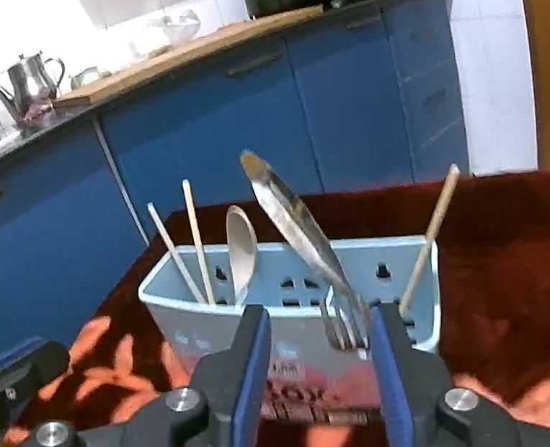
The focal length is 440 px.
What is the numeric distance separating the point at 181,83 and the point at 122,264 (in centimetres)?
37.0

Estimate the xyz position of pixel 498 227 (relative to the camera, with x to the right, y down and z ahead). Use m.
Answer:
(0.223, 0.006, 0.404)

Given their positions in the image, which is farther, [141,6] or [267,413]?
[141,6]

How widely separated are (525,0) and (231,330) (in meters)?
1.321

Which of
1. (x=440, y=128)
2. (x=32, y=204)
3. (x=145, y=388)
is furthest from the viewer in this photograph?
(x=440, y=128)

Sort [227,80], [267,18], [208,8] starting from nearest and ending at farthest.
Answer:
1. [227,80]
2. [267,18]
3. [208,8]

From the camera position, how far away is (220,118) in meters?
0.896

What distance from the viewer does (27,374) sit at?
0.551 feet

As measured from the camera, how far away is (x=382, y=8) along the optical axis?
1.130 m

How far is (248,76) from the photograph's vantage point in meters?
0.914

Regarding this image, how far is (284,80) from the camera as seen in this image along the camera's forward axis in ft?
3.207

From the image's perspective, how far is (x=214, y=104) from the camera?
881mm

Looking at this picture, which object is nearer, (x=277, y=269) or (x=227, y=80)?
(x=277, y=269)

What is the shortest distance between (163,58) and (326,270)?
0.700 meters

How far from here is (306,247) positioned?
278mm

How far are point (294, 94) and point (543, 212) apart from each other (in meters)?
0.718

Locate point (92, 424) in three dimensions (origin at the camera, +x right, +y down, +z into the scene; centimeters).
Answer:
(-16.4, 17.7, 34.0)

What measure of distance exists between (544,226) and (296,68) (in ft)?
2.462

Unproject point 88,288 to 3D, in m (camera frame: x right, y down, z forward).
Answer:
(-0.359, 0.126, 0.790)

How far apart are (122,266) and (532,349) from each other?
0.735 metres

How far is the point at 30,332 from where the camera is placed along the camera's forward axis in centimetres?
72.6

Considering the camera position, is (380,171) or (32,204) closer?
(32,204)

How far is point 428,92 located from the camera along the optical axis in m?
1.354
